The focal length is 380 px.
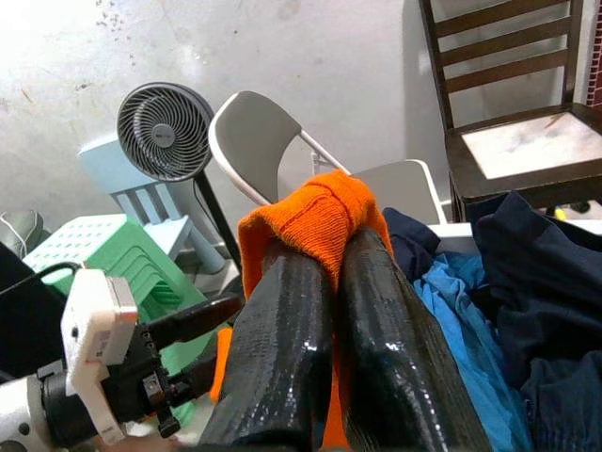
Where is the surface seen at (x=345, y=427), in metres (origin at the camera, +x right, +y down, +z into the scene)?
(0.008, 0.037, 0.068)

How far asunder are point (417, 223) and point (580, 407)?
243 mm

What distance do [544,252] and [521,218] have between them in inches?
1.29

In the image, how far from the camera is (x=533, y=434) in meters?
0.28

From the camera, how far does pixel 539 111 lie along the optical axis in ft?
3.45

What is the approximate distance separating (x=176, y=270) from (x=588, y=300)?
995 mm

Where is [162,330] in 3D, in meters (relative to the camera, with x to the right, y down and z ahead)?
(-0.103, 0.081, 0.282)

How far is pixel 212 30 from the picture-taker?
1.16m

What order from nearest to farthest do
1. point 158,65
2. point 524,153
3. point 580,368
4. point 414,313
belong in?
point 414,313
point 580,368
point 524,153
point 158,65

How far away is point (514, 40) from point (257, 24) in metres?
0.72

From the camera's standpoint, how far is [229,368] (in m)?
0.06

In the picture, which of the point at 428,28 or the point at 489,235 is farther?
the point at 428,28

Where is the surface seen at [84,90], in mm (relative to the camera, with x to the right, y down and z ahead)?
(-765, -463, 1339)

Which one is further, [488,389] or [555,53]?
[555,53]

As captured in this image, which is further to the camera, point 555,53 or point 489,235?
point 555,53

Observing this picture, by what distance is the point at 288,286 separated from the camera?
65mm

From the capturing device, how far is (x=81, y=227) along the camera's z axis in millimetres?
1042

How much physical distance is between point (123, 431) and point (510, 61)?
4.035ft

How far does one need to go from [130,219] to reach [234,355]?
3.432 feet

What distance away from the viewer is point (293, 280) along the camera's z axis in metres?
0.07

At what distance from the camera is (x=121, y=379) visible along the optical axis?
0.776 feet

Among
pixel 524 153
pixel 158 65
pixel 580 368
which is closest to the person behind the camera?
pixel 580 368

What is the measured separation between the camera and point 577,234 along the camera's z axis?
345 mm
